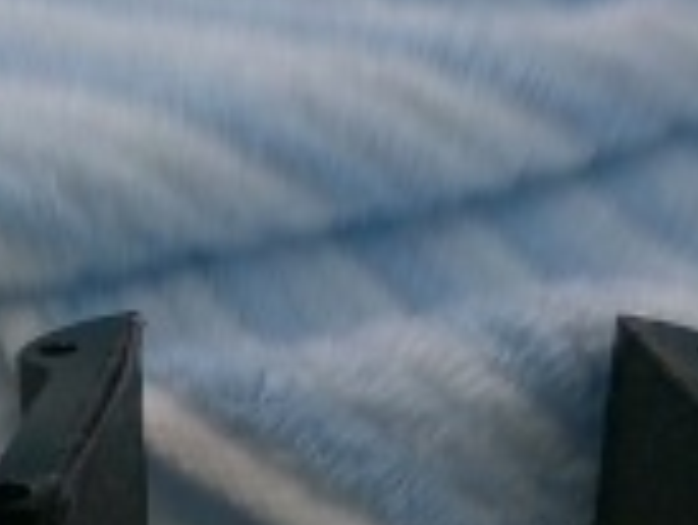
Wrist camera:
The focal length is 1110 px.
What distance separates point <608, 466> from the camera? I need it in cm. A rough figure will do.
Roughly 11 cm
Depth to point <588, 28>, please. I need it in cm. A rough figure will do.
Roughly 14 cm
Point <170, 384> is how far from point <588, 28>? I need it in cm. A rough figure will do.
Roughly 7 cm
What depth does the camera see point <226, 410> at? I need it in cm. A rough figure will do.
Roughly 10 cm
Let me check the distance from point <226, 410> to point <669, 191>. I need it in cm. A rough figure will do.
Roughly 7 cm
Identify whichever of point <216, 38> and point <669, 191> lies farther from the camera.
Point <669, 191>
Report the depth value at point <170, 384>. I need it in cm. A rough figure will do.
Roughly 10 cm
